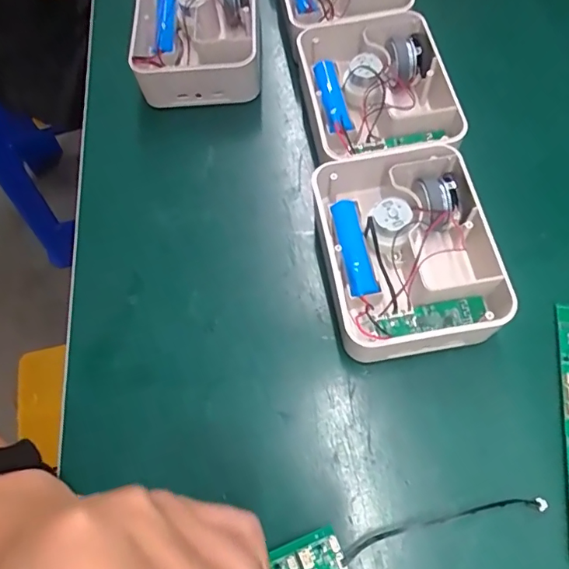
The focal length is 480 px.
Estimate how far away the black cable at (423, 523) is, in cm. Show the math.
Edges: (342, 552), (544, 498)
Physical size ~ 11.4 cm
Apparent size = sqrt((544 - 342)**2 + (552 - 498)**2) = 209 px
Distance from the camera = focal length * physical size / apparent size = 480 * 11.4 / 209 = 26.2 cm
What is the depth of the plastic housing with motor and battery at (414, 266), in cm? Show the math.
Edges: (391, 151), (435, 352)
Physical size ~ 13.2 cm
Apparent size = sqrt((435 - 391)**2 + (352 - 151)**2) = 206 px
Distance from the camera = focal length * physical size / apparent size = 480 * 13.2 / 206 = 30.8 cm
